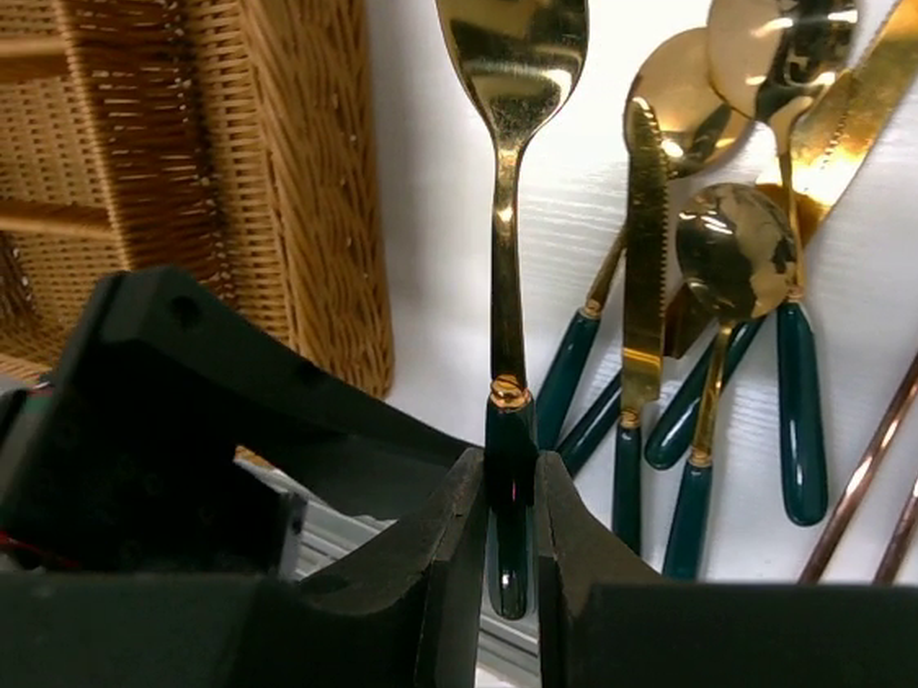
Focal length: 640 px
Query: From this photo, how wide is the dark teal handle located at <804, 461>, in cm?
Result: 1.3 centimetres
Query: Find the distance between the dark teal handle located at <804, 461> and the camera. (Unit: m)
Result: 0.219 metres
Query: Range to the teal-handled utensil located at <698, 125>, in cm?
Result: 20.4 centimetres
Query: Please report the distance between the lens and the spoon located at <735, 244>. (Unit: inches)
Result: 7.3 inches
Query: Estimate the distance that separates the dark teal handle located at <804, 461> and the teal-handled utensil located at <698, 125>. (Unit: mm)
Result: 117 millimetres
